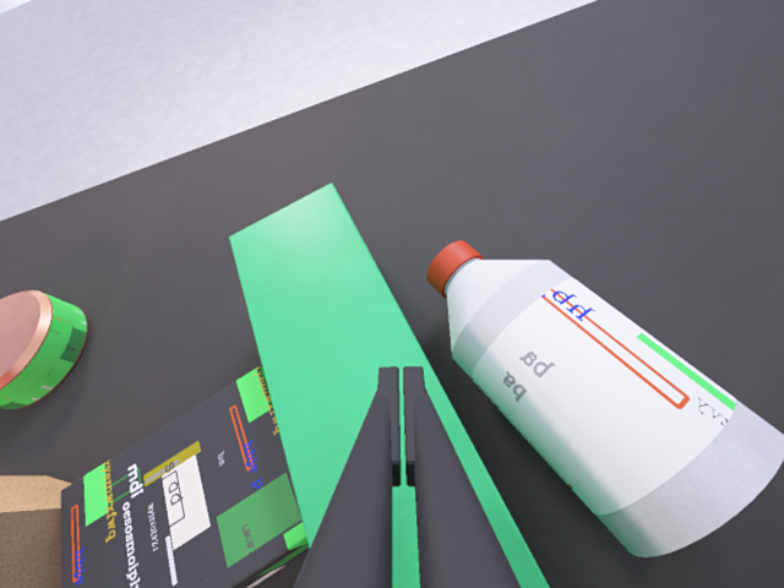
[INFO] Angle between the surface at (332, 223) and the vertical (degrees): 90
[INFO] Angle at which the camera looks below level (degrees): 60
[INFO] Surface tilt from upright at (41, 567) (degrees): 0
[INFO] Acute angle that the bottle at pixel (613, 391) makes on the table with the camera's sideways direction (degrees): 53
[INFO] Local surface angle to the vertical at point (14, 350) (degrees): 90
